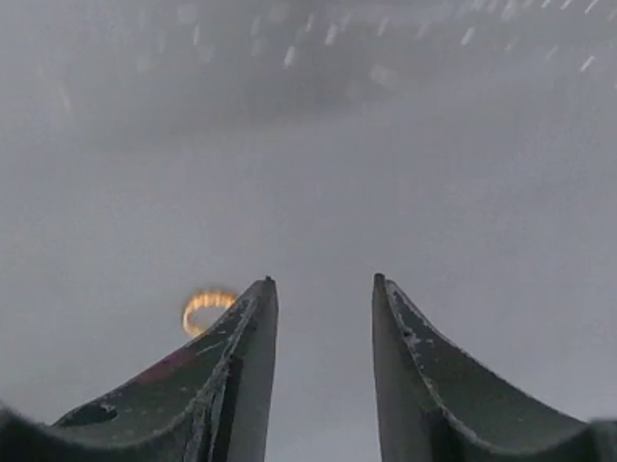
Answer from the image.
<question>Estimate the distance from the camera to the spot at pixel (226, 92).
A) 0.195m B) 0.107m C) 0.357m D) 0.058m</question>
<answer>A) 0.195m</answer>
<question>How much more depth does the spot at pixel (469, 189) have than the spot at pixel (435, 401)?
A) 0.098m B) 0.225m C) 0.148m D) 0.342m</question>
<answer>C) 0.148m</answer>
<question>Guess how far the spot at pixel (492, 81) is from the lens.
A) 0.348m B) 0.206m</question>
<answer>B) 0.206m</answer>
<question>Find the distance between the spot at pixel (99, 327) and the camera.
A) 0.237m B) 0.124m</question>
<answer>A) 0.237m</answer>
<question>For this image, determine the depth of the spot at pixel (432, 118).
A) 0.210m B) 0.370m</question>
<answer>A) 0.210m</answer>
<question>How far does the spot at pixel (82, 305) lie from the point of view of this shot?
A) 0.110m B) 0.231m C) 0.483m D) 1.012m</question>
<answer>B) 0.231m</answer>
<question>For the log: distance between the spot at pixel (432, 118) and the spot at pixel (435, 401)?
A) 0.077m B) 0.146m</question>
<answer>B) 0.146m</answer>
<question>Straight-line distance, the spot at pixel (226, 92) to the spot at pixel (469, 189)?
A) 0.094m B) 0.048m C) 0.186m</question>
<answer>A) 0.094m</answer>
